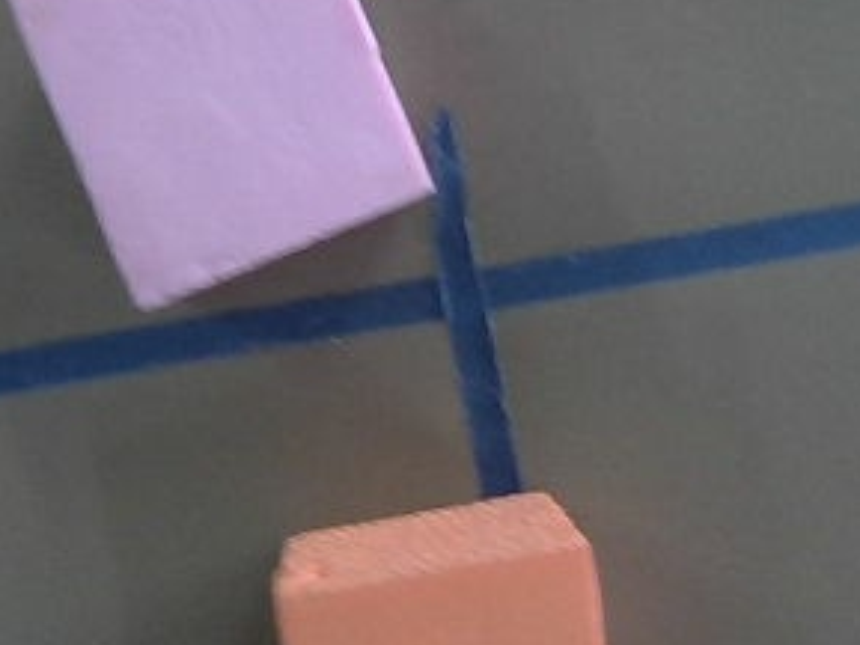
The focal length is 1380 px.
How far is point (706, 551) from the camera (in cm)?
30.6
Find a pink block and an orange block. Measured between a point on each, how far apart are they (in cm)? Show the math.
Pink block: at (206, 54), depth ≈ 25.8 cm
Orange block: at (444, 634), depth ≈ 24.6 cm
Difference across the image ≈ 11.3 cm
Depth difference = 25.8 - 24.6 = 1.2 cm
Distance = √(difference across the image² + depth difference²) = √(11.3² + 1.2²) = 11.4 cm
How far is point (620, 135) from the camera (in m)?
0.312
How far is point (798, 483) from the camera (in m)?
0.306
